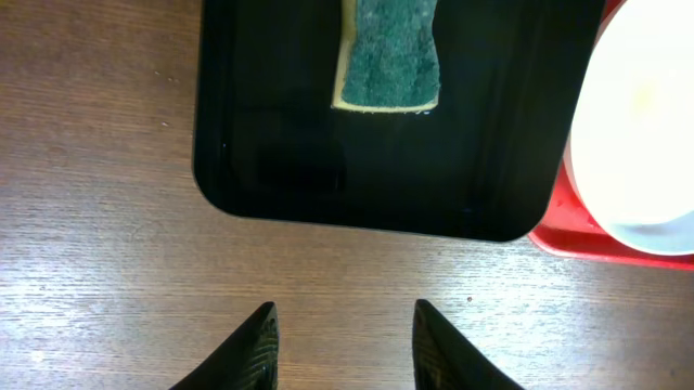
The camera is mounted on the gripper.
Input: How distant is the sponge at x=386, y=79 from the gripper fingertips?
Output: 12.3 centimeters.
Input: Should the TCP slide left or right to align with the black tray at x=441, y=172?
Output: Right.
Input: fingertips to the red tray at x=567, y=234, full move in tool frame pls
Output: 15.2 centimeters right; 5.8 centimeters down; 13.4 centimeters forward.
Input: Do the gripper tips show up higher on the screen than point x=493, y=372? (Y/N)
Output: Y.
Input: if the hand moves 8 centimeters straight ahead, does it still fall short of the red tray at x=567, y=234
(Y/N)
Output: Y.
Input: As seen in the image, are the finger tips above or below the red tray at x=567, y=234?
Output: Below.
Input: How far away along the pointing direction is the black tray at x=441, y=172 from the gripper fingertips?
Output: 13.5 centimeters.
